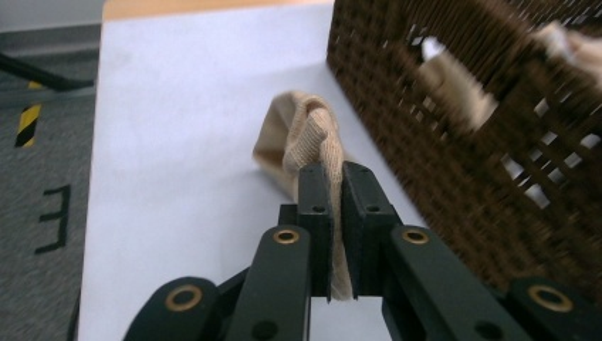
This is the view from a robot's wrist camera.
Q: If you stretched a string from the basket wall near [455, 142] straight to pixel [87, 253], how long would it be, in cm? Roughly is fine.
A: around 22 cm
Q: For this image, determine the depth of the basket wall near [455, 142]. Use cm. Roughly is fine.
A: around 16 cm
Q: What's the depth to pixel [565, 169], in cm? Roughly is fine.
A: around 12 cm
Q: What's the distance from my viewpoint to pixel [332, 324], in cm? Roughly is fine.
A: around 17 cm
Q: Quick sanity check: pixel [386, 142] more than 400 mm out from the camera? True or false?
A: false
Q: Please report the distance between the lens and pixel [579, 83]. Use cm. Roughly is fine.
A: around 10 cm
